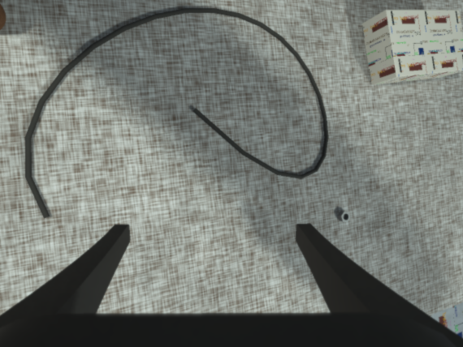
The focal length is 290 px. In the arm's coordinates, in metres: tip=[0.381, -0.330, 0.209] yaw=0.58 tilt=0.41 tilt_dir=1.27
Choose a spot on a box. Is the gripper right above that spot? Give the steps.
Box: at (414, 44)
Where the gripper would land: (155, 194)
Error right in the image: about 0.322 m
Error up in the image: about 0.183 m
Image right, in the arm's axes = (cos(yaw), sin(yaw)) = (cos(0.58), sin(0.58)) = (0.836, 0.548)
Image up, in the arm's axes = (-sin(yaw), cos(yaw)) = (-0.548, 0.836)
Move = error right * image right + error up * image up = 0.322 * (0.836, 0.548) + 0.183 * (-0.548, 0.836) = (0.169, 0.329) m
New position = tip + move = (0.381, -0.330) + (0.169, 0.329) = (0.550, -0.001) m
Distance to move = sqrt(0.169^2 + 0.329^2) = 0.370 m
Lined up (within 0.02 m)? 0.370 >= 0.02, so no
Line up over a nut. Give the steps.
Nut: at (346, 216)
Where the gripper would land: (155, 194)
Error right in the image: about 0.240 m
Error up in the image: about -0.037 m
Image right, in the arm's axes = (cos(yaw), sin(yaw)) = (cos(0.58), sin(0.58)) = (0.836, 0.548)
Image up, in the arm's axes = (-sin(yaw), cos(yaw)) = (-0.548, 0.836)
Move = error right * image right + error up * image up = 0.240 * (0.836, 0.548) + (-0.037) * (-0.548, 0.836) = (0.221, 0.101) m
New position = tip + move = (0.381, -0.330) + (0.221, 0.101) = (0.602, -0.229) m
Distance to move = sqrt(0.221^2 + 0.101^2) = 0.243 m
Lined up already (within 0.02 m)? 0.243 >= 0.02, so no
